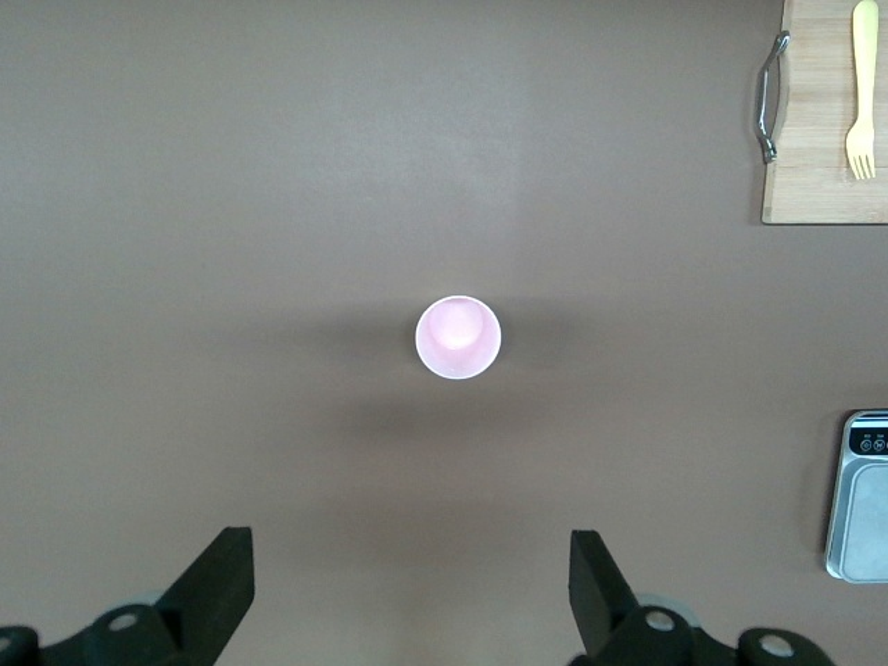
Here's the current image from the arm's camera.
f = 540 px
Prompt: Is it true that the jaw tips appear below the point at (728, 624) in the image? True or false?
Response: False.

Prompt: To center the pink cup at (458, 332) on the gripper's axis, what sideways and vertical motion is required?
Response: 2.0 cm to the right and 3.5 cm up.

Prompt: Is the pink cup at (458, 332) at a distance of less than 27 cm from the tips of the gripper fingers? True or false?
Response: False.

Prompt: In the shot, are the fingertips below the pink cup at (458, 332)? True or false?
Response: True.

